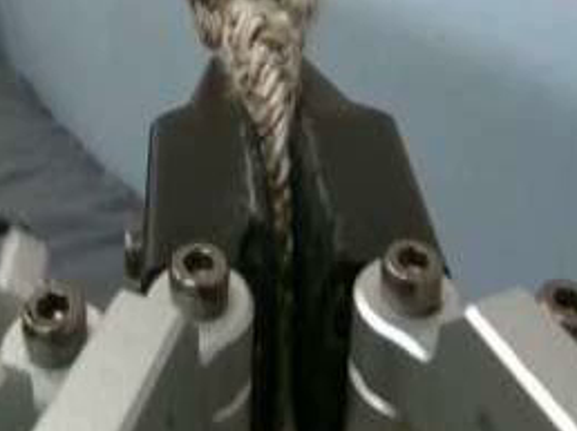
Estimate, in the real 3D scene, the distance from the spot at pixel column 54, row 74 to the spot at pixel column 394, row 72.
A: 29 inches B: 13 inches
A
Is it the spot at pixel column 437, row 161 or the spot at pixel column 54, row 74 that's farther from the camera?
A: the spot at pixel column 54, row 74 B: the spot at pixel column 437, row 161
A
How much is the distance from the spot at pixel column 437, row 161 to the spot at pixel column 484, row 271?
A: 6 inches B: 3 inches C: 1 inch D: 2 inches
B
